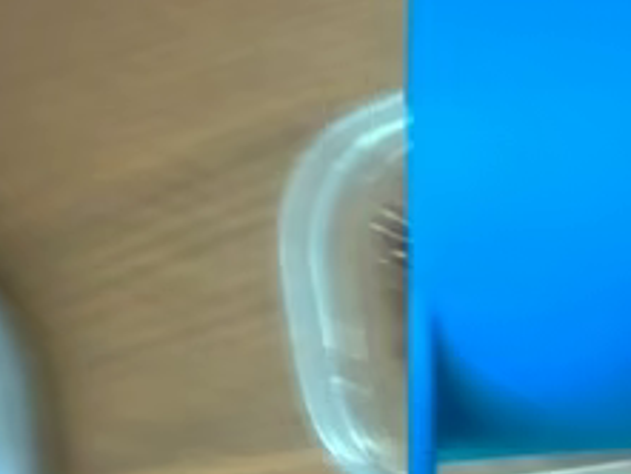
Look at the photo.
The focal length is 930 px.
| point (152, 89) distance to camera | 0.370 m |
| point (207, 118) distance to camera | 0.359 m |
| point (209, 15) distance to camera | 0.362 m |
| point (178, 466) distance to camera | 0.354 m |
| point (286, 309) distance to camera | 0.339 m |
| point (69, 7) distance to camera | 0.389 m |
